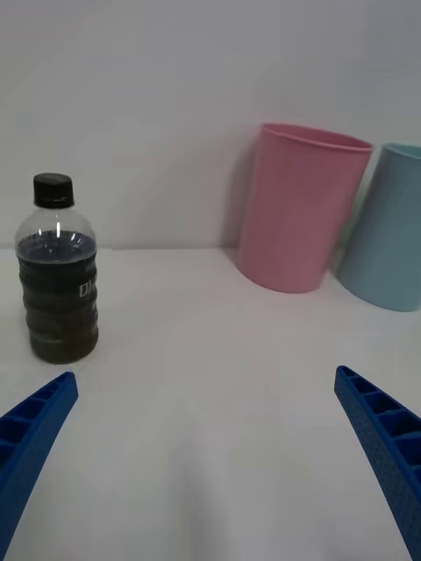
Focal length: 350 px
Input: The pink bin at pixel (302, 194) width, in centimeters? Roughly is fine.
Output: About 14 centimeters across.
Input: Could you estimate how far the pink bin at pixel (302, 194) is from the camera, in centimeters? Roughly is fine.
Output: It's roughly 45 centimeters from the lens.
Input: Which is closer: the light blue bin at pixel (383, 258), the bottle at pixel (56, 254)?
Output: The nearer one is the bottle.
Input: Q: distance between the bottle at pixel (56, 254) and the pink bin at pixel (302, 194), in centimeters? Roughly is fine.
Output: roughly 32 centimeters
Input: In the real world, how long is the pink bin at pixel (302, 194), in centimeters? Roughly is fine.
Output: Estimated 26 centimeters.
